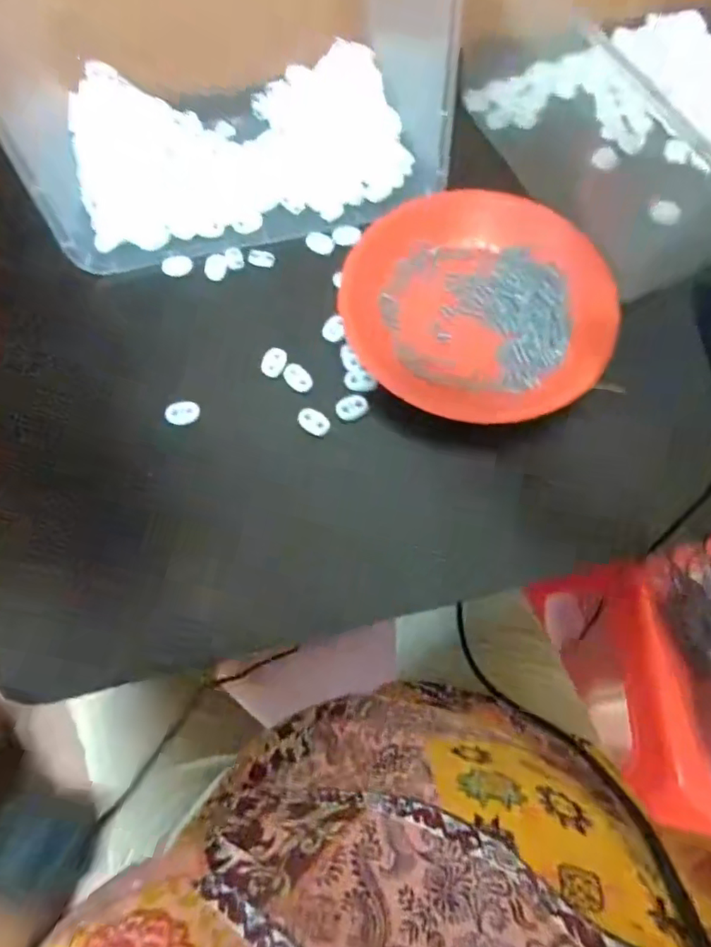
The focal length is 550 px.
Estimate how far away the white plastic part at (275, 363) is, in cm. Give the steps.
Edges: (274, 348), (274, 379)
Actual span ≈ 2.3 cm
Apparent span = 379 − 348 = 31 px
Distance = focal length × actual span / apparent span = 550 × 2.3 / 31 = 40.8 cm
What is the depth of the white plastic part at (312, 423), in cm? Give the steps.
Edges: (297, 415), (329, 429)
Actual span ≈ 2.5 cm
Apparent span = √((329 − 297)² + (429 − 415)²) = 35 px
Distance = focal length × actual span / apparent span = 550 × 2.5 / 35 = 39.3 cm
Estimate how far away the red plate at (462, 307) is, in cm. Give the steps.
Edges: (337, 309), (621, 309)
Actual span ≈ 20.7 cm
Apparent span = 621 − 337 = 284 px
Distance = focal length × actual span / apparent span = 550 × 20.7 / 284 = 40.1 cm
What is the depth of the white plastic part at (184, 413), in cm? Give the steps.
Edges: (164, 413), (200, 413)
Actual span ≈ 2.6 cm
Apparent span = 200 − 164 = 36 px
Distance = focal length × actual span / apparent span = 550 × 2.6 / 36 = 39.7 cm
